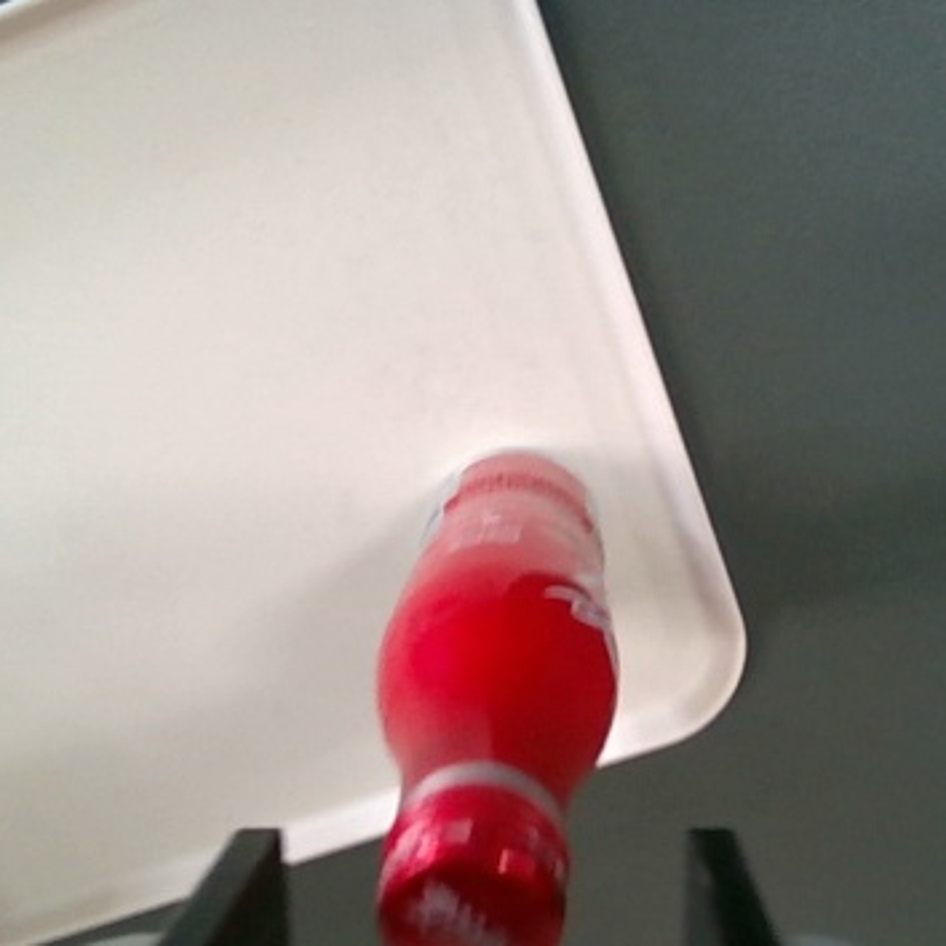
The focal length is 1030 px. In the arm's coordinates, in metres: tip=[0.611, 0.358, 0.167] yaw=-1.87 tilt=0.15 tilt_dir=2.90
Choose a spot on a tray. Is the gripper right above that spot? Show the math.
Tray: at (150, 412)
Going straight down, the gripper lands at: (471, 873)
Gap right in the image ≈ -0.104 m
Gap up in the image ≈ 0.042 m
Image right, in the arm's axes = (cos(yaw), sin(yaw)) = (cos(-1.87), sin(-1.87)) = (-0.295, -0.956)
Image up, in the arm's axes = (-sin(yaw), cos(yaw)) = (0.956, -0.295)
Move = gap right × image right + gap up × image up = -0.104 × (-0.295, -0.956) + 0.042 × (0.956, -0.295) = (0.071, 0.087) m
Goal = tip + move = (0.611, 0.358) + (0.071, 0.087) = (0.682, 0.445) m
Length of the move = √(0.071² + 0.087²) = 0.112 m
Lined up (within 0.02 m)? 0.112 ≥ 0.02, so no
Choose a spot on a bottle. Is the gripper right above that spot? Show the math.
Bottle: at (493, 709)
Going straight down, the gripper lands at: (471, 873)
Gap right in the image ≈ 0.003 m
Gap up in the image ≈ 0.011 m
Image right, in the arm's axes = (cos(yaw), sin(yaw)) = (cos(-1.87), sin(-1.87)) = (-0.295, -0.956)
Image up, in the arm's axes = (-sin(yaw), cos(yaw)) = (0.956, -0.295)
Move = gap right × image right + gap up × image up = 0.003 × (-0.295, -0.956) + 0.011 × (0.956, -0.295) = (0.010, -0.006) m
Goal = tip + move = (0.611, 0.358) + (0.010, -0.006) = (0.621, 0.352) m
Length of the move = √(0.010² + (-0.006)²) = 0.012 m
Lined up (within 0.02 m)? 0.012 < 0.02, so yes
